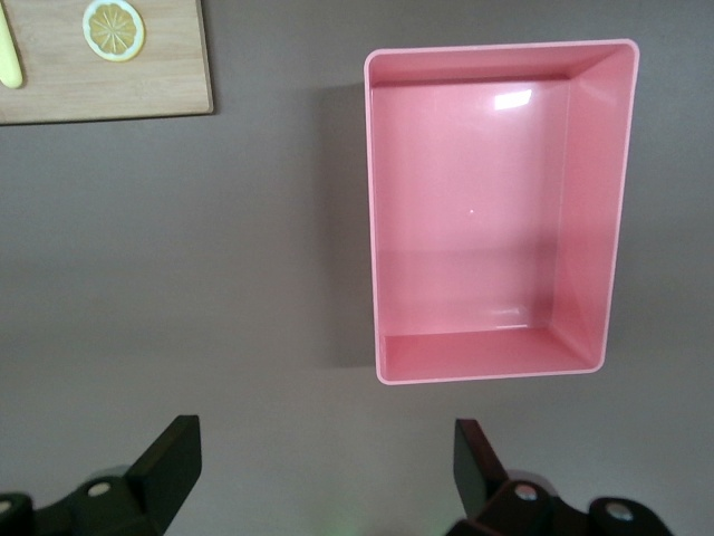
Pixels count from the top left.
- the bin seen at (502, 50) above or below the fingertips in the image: above
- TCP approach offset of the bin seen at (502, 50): 235 millimetres
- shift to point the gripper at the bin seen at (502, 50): right 137 millimetres, up 224 millimetres
